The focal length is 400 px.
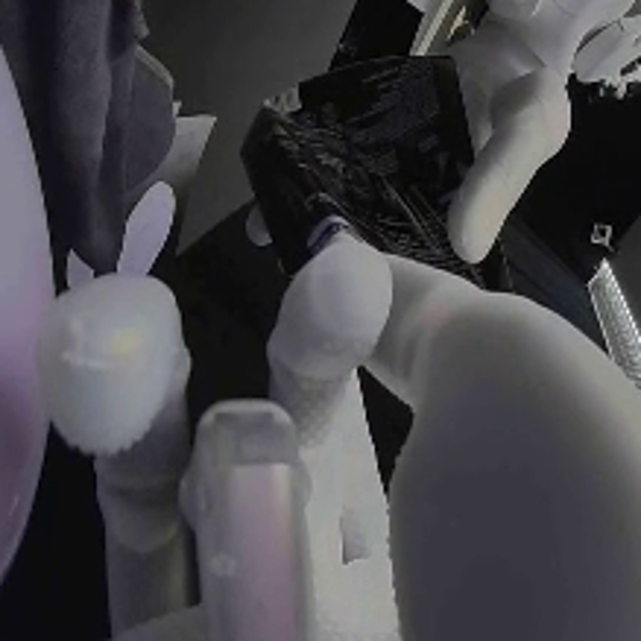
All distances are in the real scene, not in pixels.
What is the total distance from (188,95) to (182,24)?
0.211ft

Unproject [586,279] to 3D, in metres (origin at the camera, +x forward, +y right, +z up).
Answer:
(2.684, 2.121, 0.315)

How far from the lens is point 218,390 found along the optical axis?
0.766 metres

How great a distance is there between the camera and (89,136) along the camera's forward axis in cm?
17.5

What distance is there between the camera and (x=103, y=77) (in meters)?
0.172

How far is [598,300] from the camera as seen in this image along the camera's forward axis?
2392 millimetres

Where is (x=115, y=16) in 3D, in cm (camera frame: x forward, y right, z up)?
(16.3, -10.3, 11.7)

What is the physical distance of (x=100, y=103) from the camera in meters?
0.175

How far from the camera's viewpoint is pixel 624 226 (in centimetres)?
241.3

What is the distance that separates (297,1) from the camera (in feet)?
1.238

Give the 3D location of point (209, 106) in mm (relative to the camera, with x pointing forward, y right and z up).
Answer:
(358, -110, 162)

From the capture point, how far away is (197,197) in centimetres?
43.1

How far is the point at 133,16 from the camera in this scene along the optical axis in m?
0.167

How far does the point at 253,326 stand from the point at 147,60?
2.253ft

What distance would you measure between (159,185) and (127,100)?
13.3cm
